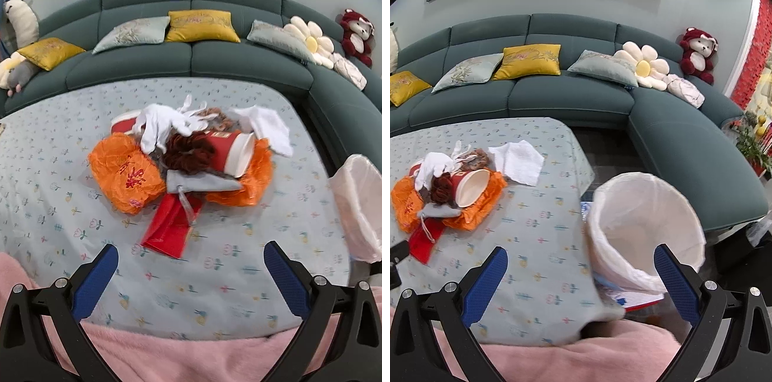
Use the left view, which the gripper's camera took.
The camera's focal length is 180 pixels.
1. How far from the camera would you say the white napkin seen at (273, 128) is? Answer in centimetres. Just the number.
32.6
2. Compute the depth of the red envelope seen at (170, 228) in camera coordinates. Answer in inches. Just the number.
9.3
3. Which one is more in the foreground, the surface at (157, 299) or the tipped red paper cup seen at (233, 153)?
surface at (157, 299)
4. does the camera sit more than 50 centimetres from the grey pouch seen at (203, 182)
no
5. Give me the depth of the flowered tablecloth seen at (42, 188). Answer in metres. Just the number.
0.264
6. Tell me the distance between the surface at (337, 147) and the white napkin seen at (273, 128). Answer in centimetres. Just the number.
57.8
